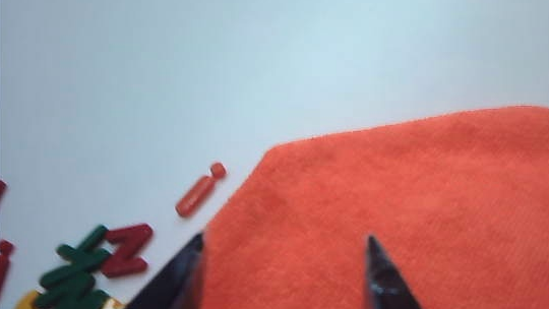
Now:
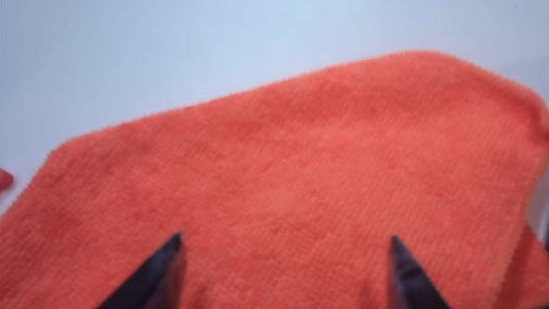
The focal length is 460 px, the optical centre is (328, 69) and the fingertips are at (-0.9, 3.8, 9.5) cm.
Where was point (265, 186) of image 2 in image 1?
[417, 191]
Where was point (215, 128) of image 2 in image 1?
[377, 147]
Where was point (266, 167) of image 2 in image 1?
[416, 179]
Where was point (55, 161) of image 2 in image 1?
[270, 158]
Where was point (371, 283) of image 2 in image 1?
[504, 264]
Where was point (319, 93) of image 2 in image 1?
[453, 130]
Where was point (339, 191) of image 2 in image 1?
[474, 201]
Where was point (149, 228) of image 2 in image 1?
[335, 211]
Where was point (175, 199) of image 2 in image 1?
[353, 193]
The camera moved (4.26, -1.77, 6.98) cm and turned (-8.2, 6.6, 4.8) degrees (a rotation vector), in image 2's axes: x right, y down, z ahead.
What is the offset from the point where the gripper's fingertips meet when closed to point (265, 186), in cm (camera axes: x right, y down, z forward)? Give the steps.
Same point in image 1: (417, 191)
Lens distortion: small
Without the rotation = (417, 191) rotated by (8.2, -6.6, -4.8) degrees = (368, 116)
Shift in x = 368 - 265 = 103 px
Pixels from centre = 368 - 328 = 40 px
Depth = (focal length * move right - pixels from centre * move ahead) / shift = (460 * 4.26 - 40 * 6.98) / 103 = (1959.6 - 279.2) / 103 = 1680.4 / 103 = 16.3 cm
Right of the camera = (x - centre x) * depth / focal length = (265 - 328) * 16.3 / 460 = -2.2 cm
Down from the camera = (y - centre y) * depth / focal length = (186 - 69) * 16.3 / 460 = 4.1 cm
From the fingertips = (right, down, depth) - fingertips = (-2.2, 4.1, 16.3) - (-0.9, 3.8, 9.5) = (-1.3, 0.3, 6.8) cm
If I closed now, would that point be between the fingertips? no
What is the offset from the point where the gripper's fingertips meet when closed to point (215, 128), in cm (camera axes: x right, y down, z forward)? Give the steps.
Same point in image 1: (377, 147)
Lens distortion: small
Without the rotation = (377, 147) rotated by (8.2, -6.6, -4.8) degrees = (327, 78)
Shift in x = 327 - 215 = 112 px
Pixels from centre = 327 - 328 = -1 px
Depth = (focal length * move right - pixels from centre * move ahead) / shift = (460 * 4.26 - (-1) * 6.98) / 112 = (1959.6 - (-6.98)) / 112 = 1966.58 / 112 = 17.6 cm
Right of the camera = (x - centre x) * depth / focal length = (215 - 328) * 17.6 / 460 = -4.3 cm
Down from the camera = (y - centre y) * depth / focal length = (128 - 69) * 17.6 / 460 = 2.3 cm
From the fingertips = (right, down, depth) - fingertips = (-4.3, 2.3, 17.6) - (-0.9, 3.8, 9.5) = (-3.4, -1.5, 8.1) cm
If I closed now, would that point be between the fingertips? no
